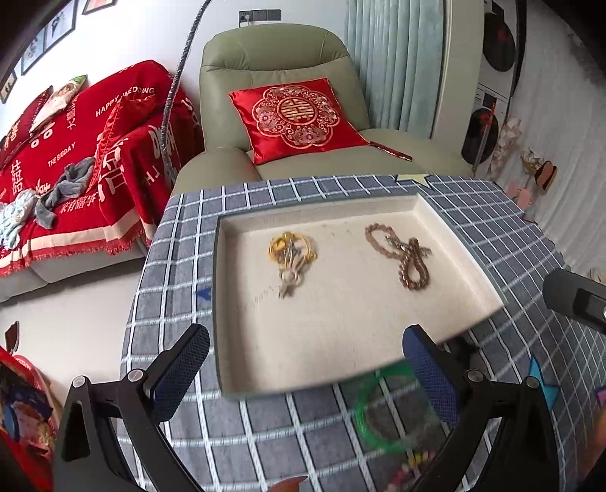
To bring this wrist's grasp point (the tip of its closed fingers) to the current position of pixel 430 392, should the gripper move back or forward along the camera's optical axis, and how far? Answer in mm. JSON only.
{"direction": "back", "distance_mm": 59}

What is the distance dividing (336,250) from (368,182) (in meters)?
0.19

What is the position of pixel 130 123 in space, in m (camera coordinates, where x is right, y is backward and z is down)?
(-0.669, -0.588, -0.514)

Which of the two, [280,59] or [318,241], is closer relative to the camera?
[318,241]

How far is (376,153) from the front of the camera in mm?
688

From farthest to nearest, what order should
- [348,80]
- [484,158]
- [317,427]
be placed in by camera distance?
[484,158] → [348,80] → [317,427]

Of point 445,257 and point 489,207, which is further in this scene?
point 489,207

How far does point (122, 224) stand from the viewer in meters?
0.59

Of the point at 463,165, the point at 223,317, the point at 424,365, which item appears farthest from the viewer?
the point at 463,165

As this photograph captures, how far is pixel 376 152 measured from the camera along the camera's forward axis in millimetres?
697

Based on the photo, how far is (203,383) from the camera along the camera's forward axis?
17.0cm

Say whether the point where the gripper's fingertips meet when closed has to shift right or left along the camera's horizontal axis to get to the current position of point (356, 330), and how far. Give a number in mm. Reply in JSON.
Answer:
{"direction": "right", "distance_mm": 47}

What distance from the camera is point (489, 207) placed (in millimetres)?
367

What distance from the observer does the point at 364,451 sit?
132mm

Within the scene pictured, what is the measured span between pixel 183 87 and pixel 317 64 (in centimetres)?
81.1

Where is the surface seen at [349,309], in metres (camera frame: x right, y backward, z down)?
(0.042, -0.220, 0.049)

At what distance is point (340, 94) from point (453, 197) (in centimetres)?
79.2

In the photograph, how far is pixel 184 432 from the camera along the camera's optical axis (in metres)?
0.14

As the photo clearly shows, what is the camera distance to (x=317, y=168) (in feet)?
2.08

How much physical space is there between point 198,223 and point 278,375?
248 millimetres

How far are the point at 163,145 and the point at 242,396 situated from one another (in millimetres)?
669

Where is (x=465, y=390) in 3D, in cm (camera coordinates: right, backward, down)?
(5.4, -5.6, 4.4)

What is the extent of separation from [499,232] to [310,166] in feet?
1.72

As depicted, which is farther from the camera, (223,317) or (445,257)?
(445,257)

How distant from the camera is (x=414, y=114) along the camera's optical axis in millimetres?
815

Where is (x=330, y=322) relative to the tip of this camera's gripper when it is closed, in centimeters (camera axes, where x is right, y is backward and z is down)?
(2.3, -7.9, 2.4)

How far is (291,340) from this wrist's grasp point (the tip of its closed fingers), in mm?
78
